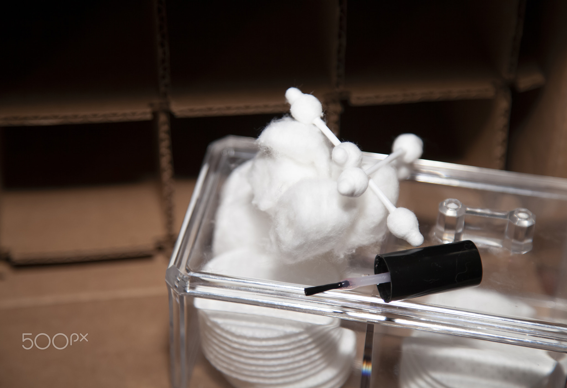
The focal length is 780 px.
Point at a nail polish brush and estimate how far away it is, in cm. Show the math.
Pixel: (418, 272)
Endpoints: (304, 291), (481, 262)
Apparent size = sqrt((481 - 304)**2 + (291 - 262)**2) = 179 px
Real size ~ 6.1 cm
Depth = focal length * real size / apparent size = 780 * 6.1 / 179 = 26.6 cm
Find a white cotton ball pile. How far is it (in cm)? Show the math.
Pixel: (310, 193)
Endpoints: (221, 198), (397, 188)
Apparent size = sqrt((397 - 221)**2 + (198 - 188)**2) = 176 px
Real size ~ 6.2 cm
Depth = focal length * real size / apparent size = 780 * 6.2 / 176 = 27.5 cm
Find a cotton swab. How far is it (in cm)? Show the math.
Pixel: (350, 180)
Endpoints: (287, 89), (418, 245)
Apparent size = sqrt((418 - 287)**2 + (245 - 89)**2) = 204 px
Real size ~ 6.9 cm
Depth = focal length * real size / apparent size = 780 * 6.9 / 204 = 26.4 cm
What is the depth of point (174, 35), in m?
0.380
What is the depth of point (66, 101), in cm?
36.4
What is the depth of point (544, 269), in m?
0.295
